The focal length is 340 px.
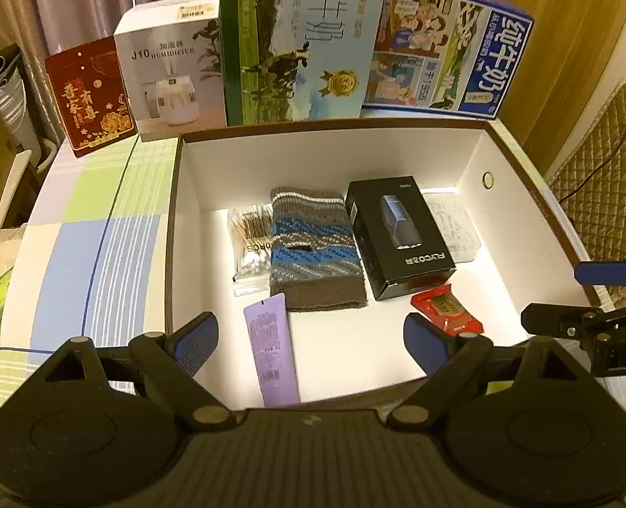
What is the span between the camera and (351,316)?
0.329 metres

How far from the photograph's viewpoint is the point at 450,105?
0.525 m

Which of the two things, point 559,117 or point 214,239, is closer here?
point 214,239

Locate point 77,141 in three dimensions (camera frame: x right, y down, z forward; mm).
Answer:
(-349, -161, 395)

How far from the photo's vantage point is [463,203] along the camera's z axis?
38.6 centimetres

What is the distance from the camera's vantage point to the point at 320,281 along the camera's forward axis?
0.318m

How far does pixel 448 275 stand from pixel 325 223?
5.50 inches

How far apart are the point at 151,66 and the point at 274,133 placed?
0.209m

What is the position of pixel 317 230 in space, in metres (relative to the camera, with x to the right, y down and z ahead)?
(0.004, -0.024, 0.351)

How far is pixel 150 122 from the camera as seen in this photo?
416 millimetres

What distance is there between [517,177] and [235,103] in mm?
370

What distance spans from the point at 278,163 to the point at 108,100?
27.8cm

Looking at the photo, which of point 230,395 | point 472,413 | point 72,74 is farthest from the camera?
point 72,74

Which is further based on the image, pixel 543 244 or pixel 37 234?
pixel 37 234

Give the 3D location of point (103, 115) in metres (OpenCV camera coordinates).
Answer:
(-0.301, -0.194, 0.390)

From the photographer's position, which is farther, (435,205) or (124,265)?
(435,205)

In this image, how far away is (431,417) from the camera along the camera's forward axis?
0.060m

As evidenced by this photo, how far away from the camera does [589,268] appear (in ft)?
0.664

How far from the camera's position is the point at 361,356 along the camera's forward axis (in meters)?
0.309

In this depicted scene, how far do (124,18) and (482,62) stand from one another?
544 millimetres

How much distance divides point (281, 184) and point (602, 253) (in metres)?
0.865

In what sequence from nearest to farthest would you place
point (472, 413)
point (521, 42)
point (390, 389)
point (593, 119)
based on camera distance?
point (472, 413) → point (390, 389) → point (521, 42) → point (593, 119)

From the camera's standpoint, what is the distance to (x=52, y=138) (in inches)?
46.22
